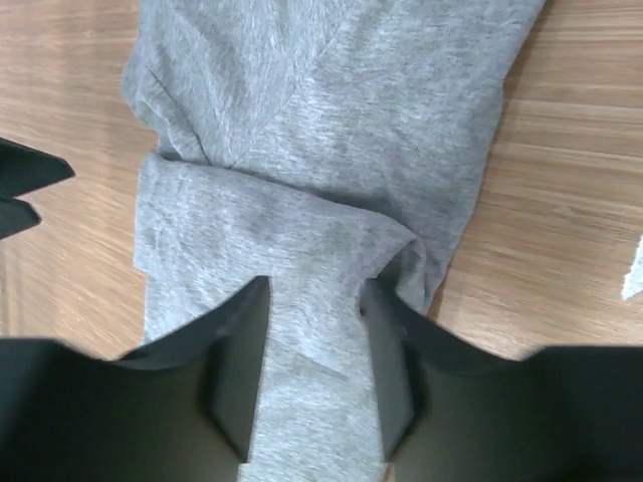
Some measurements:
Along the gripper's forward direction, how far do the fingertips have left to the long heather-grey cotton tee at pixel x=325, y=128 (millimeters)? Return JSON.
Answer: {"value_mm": 99}
